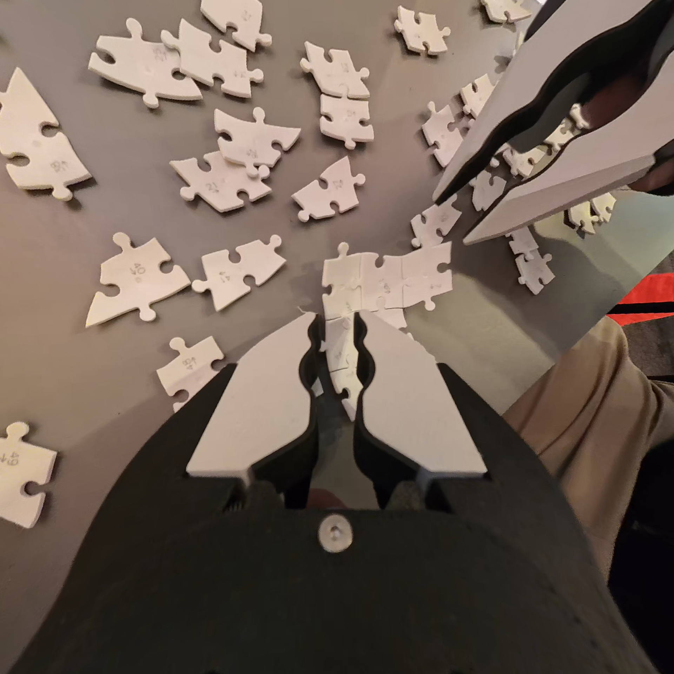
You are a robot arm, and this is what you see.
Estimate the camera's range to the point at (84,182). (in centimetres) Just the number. 11.5
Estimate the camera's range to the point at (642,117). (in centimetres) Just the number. 9.8
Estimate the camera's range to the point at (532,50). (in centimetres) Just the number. 11.4
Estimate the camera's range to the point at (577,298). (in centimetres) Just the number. 22.3
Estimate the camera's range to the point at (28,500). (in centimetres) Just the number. 10.2
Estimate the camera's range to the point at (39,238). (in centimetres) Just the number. 10.8
